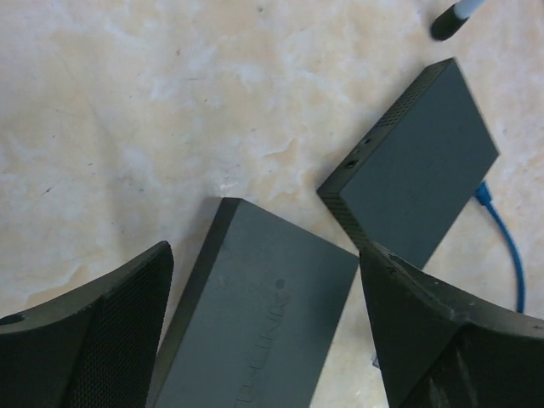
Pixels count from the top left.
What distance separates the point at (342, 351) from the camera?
27.5 cm, roughly.
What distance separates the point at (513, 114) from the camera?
37.9 cm, roughly.
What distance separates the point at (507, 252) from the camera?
38.4 cm, roughly.
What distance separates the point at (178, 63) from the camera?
20.7 cm, roughly.
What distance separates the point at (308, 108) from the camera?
25.2 cm, roughly.
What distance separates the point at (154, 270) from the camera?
12.2 cm, roughly.
